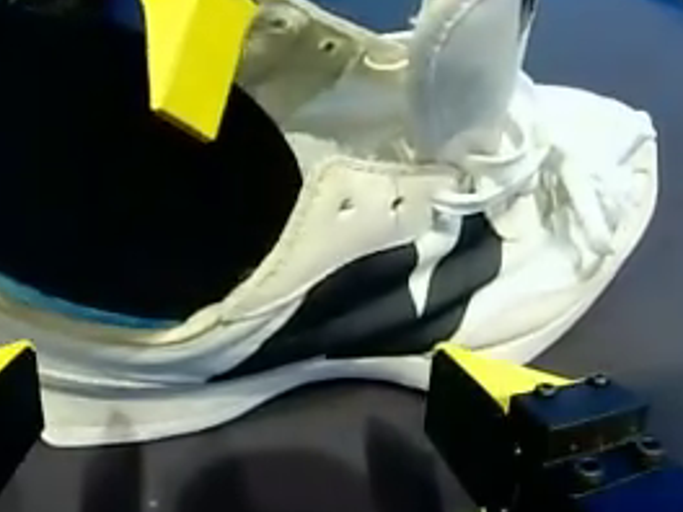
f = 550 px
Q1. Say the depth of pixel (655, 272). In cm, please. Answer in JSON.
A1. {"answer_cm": 24.7}

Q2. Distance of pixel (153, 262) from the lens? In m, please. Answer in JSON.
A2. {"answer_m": 0.123}

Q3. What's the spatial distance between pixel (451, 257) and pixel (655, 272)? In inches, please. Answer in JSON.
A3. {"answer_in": 5.8}

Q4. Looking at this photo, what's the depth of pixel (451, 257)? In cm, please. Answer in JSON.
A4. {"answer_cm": 17.1}

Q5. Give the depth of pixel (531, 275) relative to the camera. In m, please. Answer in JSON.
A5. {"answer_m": 0.187}

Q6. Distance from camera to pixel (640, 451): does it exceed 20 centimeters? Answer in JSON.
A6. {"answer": false}

